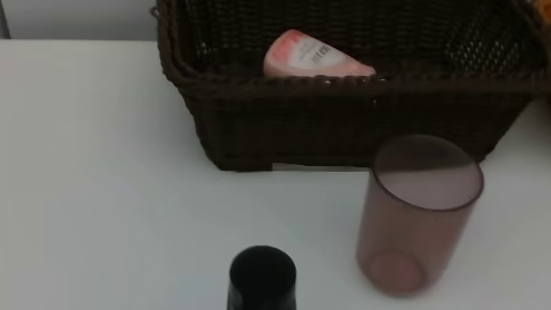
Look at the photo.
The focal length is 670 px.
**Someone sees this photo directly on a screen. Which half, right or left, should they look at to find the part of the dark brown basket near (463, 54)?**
Right.

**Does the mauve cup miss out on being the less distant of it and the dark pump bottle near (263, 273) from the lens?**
Yes.

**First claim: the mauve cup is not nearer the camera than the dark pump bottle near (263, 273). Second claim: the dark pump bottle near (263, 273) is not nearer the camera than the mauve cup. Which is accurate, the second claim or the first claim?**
The first claim.

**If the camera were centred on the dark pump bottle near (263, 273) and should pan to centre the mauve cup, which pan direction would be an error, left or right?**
Left.

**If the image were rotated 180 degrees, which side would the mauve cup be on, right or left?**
Left.

